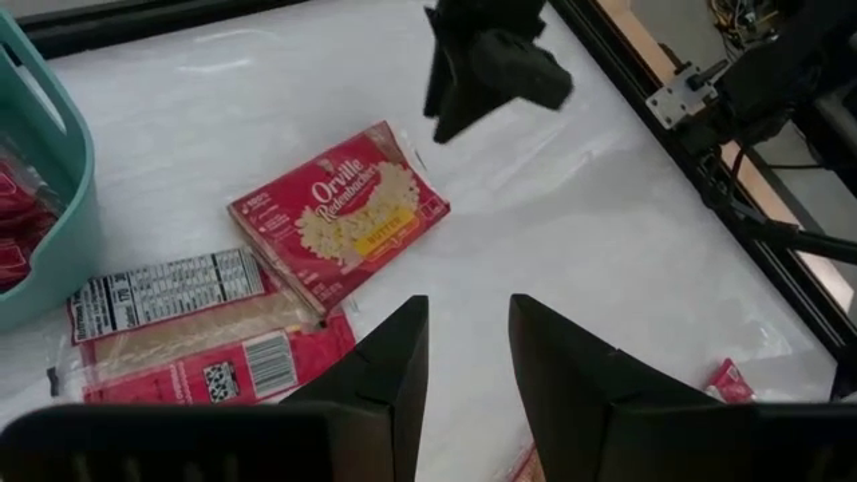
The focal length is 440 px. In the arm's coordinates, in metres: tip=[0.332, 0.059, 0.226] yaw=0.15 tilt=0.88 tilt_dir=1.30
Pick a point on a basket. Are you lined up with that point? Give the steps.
Basket: at (46, 138)
Where the gripper would land if lowered vertically: (302, 400)
Error right in the picture ≈ -0.172 m
Error up in the picture ≈ 0.137 m
Picture right, in the arm's axes = (cos(yaw), sin(yaw)) = (cos(0.15), sin(0.15)) = (0.989, 0.149)
Picture up, in the arm's axes = (-sin(yaw), cos(yaw)) = (-0.149, 0.989)
Move = error right · picture right + error up · picture up = -0.172 · (0.989, 0.149) + 0.137 · (-0.149, 0.989) = (-0.191, 0.110) m
Target = tip + move = (0.332, 0.059) + (-0.191, 0.110) = (0.141, 0.169) m
Distance to move = √((-0.191)² + 0.110²) = 0.220 m
Lined up (within 0.02 m)? 0.220 ≥ 0.02, so no
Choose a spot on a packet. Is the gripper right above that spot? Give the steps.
Packet: at (338, 216)
Where the gripper would land if lowered vertically: (302, 400)
Error right in the picture ≈ 0.008 m
Error up in the picture ≈ 0.132 m
Picture right, in the arm's axes = (cos(yaw), sin(yaw)) = (cos(0.15), sin(0.15)) = (0.989, 0.149)
Picture up, in the arm's axes = (-sin(yaw), cos(yaw)) = (-0.149, 0.989)
Move = error right · picture right + error up · picture up = 0.008 · (0.989, 0.149) + 0.132 · (-0.149, 0.989) = (-0.012, 0.132) m
Target = tip + move = (0.332, 0.059) + (-0.012, 0.132) = (0.320, 0.191) m
Distance to move = √((-0.012)² + 0.132²) = 0.133 m
Lined up (within 0.02 m)? 0.133 ≥ 0.02, so no
